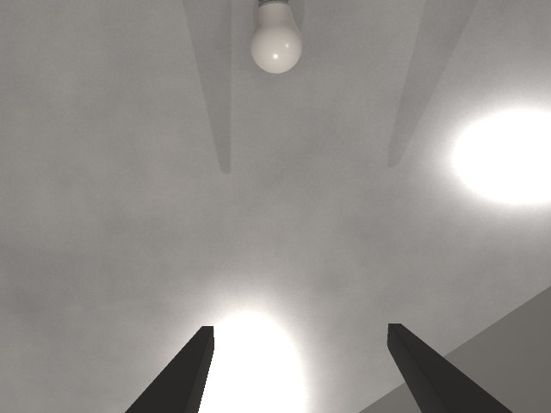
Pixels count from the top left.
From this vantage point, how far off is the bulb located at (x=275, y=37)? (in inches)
The bulb located at (x=275, y=37) sits about 5 in away.
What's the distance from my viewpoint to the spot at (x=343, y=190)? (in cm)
About 16 cm.
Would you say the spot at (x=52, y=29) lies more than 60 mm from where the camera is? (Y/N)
Y
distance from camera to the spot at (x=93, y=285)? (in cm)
Estimated at 16 cm.
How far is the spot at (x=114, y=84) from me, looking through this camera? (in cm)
Around 14 cm.
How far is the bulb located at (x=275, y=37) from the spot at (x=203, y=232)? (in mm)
Roughly 90 mm in a straight line.
